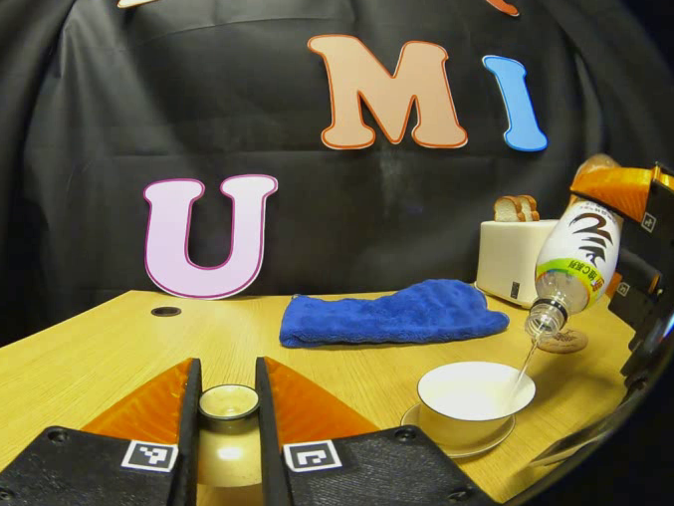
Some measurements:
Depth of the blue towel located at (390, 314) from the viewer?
461 mm
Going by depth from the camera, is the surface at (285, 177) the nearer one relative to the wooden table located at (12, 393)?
no
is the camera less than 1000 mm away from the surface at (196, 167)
yes
